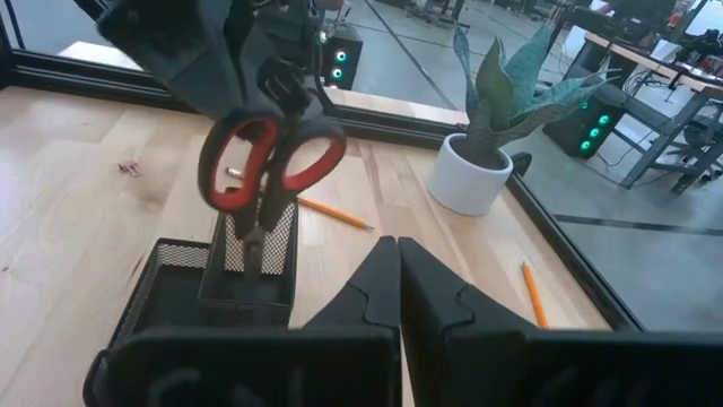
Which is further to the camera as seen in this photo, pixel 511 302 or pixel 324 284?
pixel 511 302

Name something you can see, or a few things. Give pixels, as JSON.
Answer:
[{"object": "red-handled scissors", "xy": [266, 158]}]

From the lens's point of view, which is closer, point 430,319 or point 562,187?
point 430,319

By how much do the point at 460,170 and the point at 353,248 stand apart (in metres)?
0.18

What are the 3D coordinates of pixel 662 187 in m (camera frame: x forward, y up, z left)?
(3.064, 0.144, -2.539)

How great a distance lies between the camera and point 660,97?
2946 mm

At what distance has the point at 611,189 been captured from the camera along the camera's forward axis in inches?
109.14

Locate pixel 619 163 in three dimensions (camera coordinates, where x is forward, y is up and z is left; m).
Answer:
(3.065, 0.343, -2.178)

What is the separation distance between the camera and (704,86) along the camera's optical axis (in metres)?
2.37

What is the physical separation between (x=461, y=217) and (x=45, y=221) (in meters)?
0.45

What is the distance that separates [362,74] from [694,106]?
2360 mm

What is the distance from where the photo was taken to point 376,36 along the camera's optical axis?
155.65 inches

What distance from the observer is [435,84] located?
3222 millimetres

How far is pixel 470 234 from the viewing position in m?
0.47

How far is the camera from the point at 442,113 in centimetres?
75.6

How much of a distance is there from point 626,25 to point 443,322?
3940 millimetres

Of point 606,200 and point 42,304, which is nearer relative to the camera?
point 42,304

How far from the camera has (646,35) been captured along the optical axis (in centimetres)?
281.9
